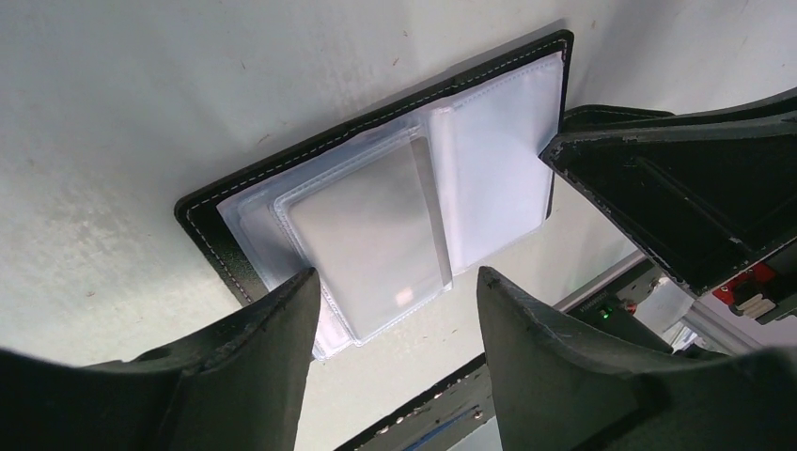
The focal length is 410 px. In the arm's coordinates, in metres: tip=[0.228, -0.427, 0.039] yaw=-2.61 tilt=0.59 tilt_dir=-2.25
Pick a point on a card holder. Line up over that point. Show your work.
Card holder: at (385, 204)
Spot straight below the gripper: (372, 247)
Error right in the image ≈ 0.008 m
Error up in the image ≈ 0.017 m
Image right, in the arm's axes = (cos(yaw), sin(yaw)) = (cos(-2.61), sin(-2.61)) = (-0.862, -0.507)
Image up, in the arm's axes = (-sin(yaw), cos(yaw)) = (0.507, -0.862)
Move = error right × image right + error up × image up = 0.008 × (-0.862, -0.507) + 0.017 × (0.507, -0.862) = (0.002, -0.019) m
New position = tip + move = (0.228, -0.427) + (0.002, -0.019) = (0.230, -0.446) m
Length of the move = √(0.002² + (-0.019)²) = 0.019 m
Already lined up (within 0.02 m)? 0.019 < 0.02, so yes
